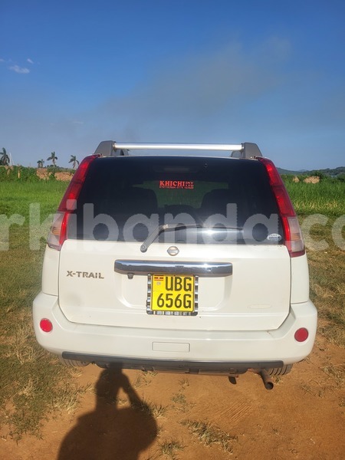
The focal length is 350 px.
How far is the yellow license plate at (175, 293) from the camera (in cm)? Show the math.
Edge pixels: (150, 294), (194, 294)
True size ≈ 24.8 cm
Size in pixels = 194 - 150 = 44 px
Depth = focal length * true size / size in pixels = 350 * 24.8 / 44 = 197.3 cm
